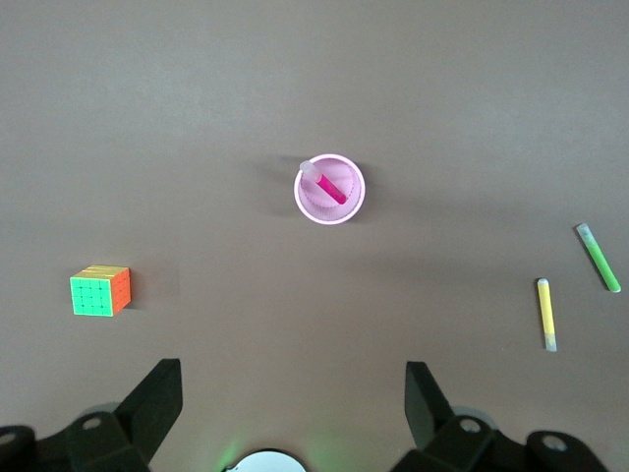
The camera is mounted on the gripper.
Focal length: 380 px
Prompt: gap between jaw tips and the pink marker? No need to be exact. Spell it out.
Response: thirty-four centimetres

